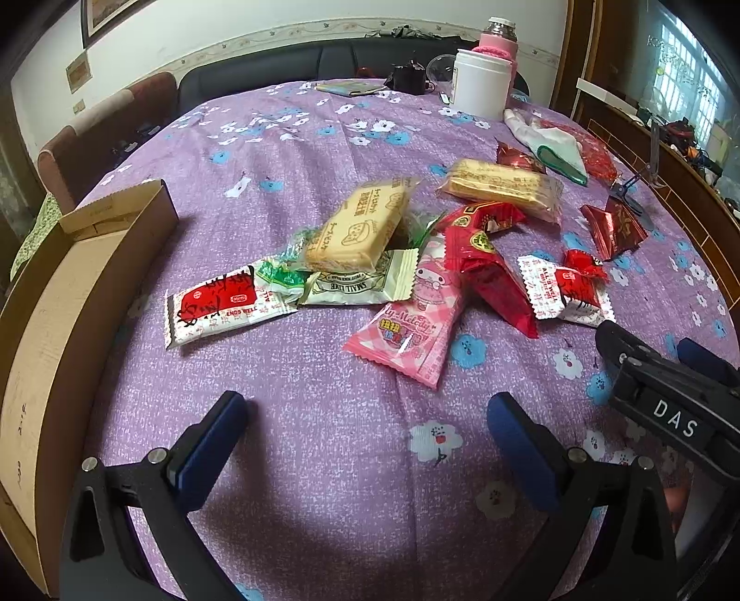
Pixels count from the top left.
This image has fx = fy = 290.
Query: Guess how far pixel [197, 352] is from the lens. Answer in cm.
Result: 12.3 centimetres
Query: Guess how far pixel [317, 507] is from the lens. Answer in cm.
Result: 8.7 centimetres
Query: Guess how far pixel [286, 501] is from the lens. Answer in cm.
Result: 8.8 centimetres
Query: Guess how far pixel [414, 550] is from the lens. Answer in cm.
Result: 7.6 centimetres
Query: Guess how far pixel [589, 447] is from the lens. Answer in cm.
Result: 9.2 centimetres
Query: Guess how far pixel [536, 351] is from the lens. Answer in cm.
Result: 12.2 centimetres
